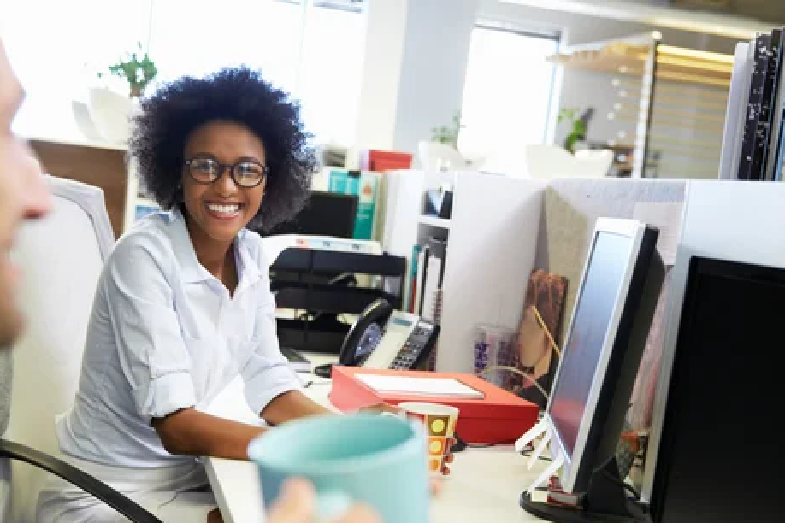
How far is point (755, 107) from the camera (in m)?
1.53
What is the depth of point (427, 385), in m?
1.95
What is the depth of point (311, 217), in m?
3.39
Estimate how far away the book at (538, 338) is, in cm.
224.2
